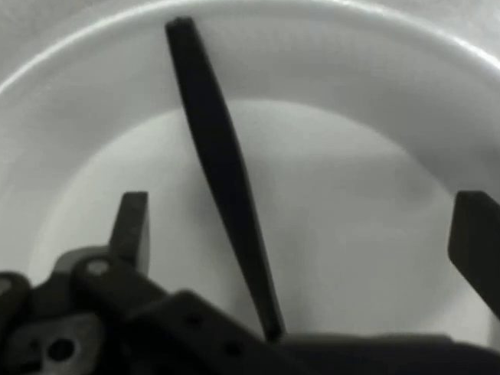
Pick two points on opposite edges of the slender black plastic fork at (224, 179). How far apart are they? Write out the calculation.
True size: about 1.1 cm
Edge pixels: (208, 185), (246, 172)
Apparent size = sqrt((246 - 208)^2 + (185 - 172)^2) = 40 px
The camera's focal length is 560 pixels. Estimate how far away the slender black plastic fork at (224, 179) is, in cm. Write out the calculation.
Distance from the camera = focal length * true size / apparent size = 560 * 1.1 / 40 = 15.4 cm
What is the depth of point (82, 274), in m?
0.113
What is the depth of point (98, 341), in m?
0.116
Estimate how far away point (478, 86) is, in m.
0.147
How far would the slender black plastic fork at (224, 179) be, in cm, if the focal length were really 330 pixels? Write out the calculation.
Distance from the camera = focal length * true size / apparent size = 330 * 1.1 / 40 = 9.1 cm
